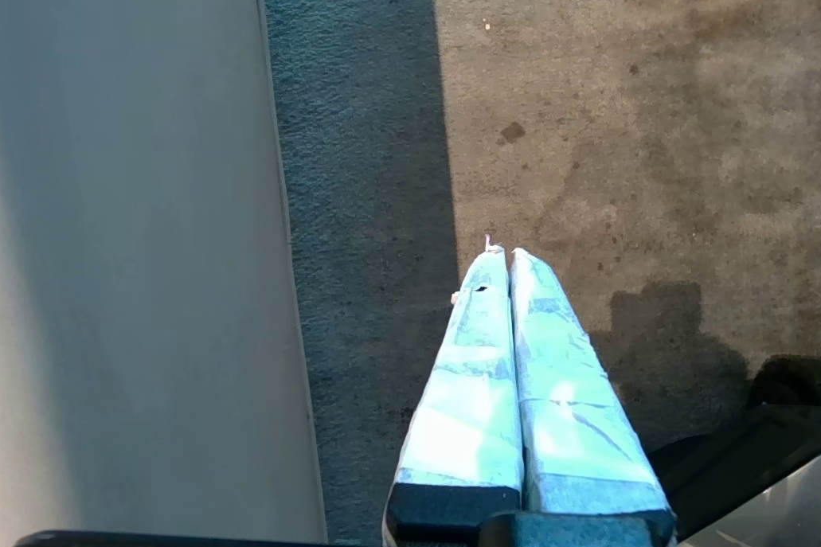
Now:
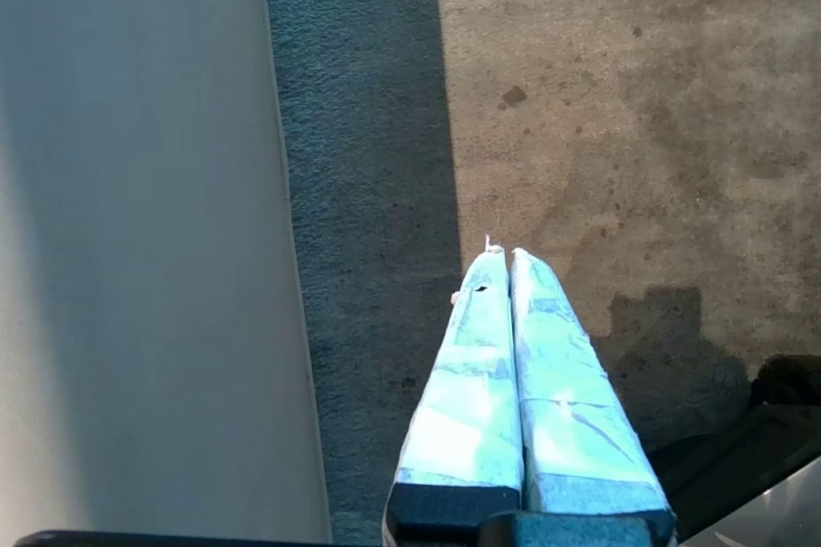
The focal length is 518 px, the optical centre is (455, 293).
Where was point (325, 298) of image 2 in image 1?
[325, 329]
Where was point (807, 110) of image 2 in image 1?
[802, 147]
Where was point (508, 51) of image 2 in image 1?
[506, 88]
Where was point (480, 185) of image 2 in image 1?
[479, 219]
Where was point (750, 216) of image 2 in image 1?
[745, 250]
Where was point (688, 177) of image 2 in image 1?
[684, 212]
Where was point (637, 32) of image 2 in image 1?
[634, 69]
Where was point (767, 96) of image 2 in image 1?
[762, 133]
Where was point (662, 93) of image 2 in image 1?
[658, 129]
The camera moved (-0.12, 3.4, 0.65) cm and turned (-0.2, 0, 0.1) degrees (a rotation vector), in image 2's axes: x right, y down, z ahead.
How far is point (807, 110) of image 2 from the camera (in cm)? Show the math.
Same point in image 1: (802, 147)
Lens distortion: small
Corrected for the turn = (802, 147) rotated by (0.2, 0, -0.1) degrees = (802, 144)
Parallax in y = 144 - 110 = 34 px
Pixels from centre = 144 - 293 = -149 px
Depth = (focal length * move down - pixels from centre * move ahead) / parallax = (518 * 3.4 - (-149) * 0.65) / 34 = (1761.2 - (-96.85)) / 34 = 1858.05 / 34 = 54.6 cm
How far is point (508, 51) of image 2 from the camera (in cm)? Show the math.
Same point in image 1: (506, 88)
Lens distortion: small
Corrected for the turn = (506, 88) rotated by (0.2, 0, -0.1) degrees = (506, 86)
Parallax in y = 86 - 51 = 35 px
Pixels from centre = 86 - 293 = -207 px
Depth = (focal length * move down - pixels from centre * move ahead) / parallax = (518 * 3.4 - (-207) * 0.65) / 35 = (1761.2 - (-134.55)) / 35 = 1895.75 / 35 = 54.2 cm
